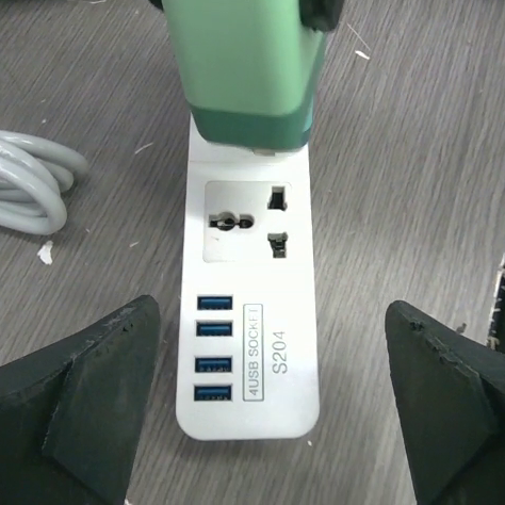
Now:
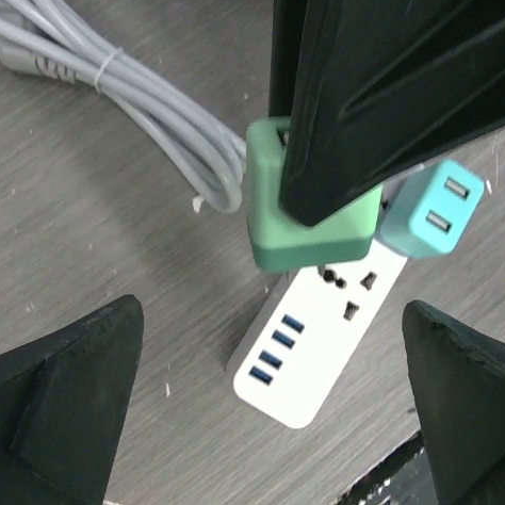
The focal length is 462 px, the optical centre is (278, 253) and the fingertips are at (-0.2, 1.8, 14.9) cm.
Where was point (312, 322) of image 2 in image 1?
[239, 286]
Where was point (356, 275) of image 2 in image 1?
[258, 202]
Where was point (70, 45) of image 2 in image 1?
out of view
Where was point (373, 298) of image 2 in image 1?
[297, 215]
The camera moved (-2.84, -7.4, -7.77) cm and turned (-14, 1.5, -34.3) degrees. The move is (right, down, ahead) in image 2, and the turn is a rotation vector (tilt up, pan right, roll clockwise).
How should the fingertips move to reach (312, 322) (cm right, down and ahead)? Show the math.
In image 1: (239, 286)
Lens distortion: small
Without the rotation = (239, 286) rotated by (14, -1.5, 34.3) degrees = (248, 147)
Parallax in y = 147 − 322 = -175 px
Pixels from centre = 147 − 253 = -106 px
Depth = (focal length × move down − pixels from centre × move ahead) / parallax = (462 × (-7.4) − (-106) × (-7.77)) / (-175) = (-3418.8 − 823.62) / (-175) = -4242.42 / (-175) = 24.2 cm
Right of the camera = (x − centre x) × depth / focal length = (312 − 278) × 24.2 / 462 = 1.8 cm
Down from the camera = (y − centre y) × depth / focal length = (322 − 253) × 24.2 / 462 = 3.6 cm
From the fingertips = (right, down, depth) − fingertips = (1.8, 3.6, 24.2) − (-0.2, 1.8, 14.9) = (2.0, 1.8, 9.3) cm
Between the fingers? no
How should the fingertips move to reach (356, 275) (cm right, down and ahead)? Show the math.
In image 1: (258, 202)
Lens distortion: small
Without the rotation = (258, 202) rotated by (14, -1.5, 34.3) degrees = (313, 83)
Parallax in y = 83 − 275 = -192 px
Pixels from centre = 83 − 253 = -170 px
Depth = (focal length × move down − pixels from centre × move ahead) / parallax = (462 × (-7.4) − (-170) × (-7.77)) / (-192) = (-3418.8 − 1320.9) / (-192) = -4739.7 / (-192) = 24.7 cm
Right of the camera = (x − centre x) × depth / focal length = (356 − 278) × 24.7 / 462 = 4.2 cm
Down from the camera = (y − centre y) × depth / focal length = (275 − 253) × 24.7 / 462 = 1.2 cm
From the fingertips = (right, down, depth) − fingertips = (4.2, 1.2, 24.7) − (-0.2, 1.8, 14.9) = (4.4, -0.6, 9.8) cm
Between the fingers? no
